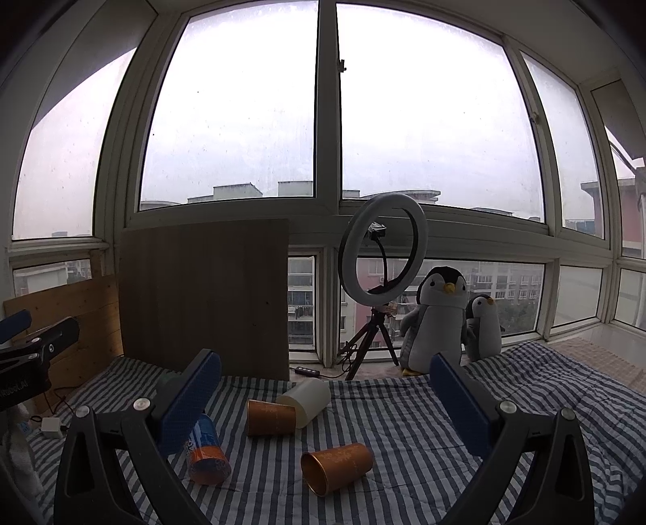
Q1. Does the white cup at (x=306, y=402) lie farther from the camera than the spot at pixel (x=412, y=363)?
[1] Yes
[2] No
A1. [2]

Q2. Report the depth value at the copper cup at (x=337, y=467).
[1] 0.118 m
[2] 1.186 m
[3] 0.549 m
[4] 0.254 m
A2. [4]

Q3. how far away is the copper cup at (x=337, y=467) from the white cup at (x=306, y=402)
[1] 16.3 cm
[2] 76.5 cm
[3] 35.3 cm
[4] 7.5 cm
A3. [1]

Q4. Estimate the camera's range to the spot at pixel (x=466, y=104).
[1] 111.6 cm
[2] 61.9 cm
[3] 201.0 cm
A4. [2]

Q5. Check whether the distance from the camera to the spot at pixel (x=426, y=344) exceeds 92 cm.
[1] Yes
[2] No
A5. [2]

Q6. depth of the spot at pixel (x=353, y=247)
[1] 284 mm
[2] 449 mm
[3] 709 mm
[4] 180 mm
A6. [2]

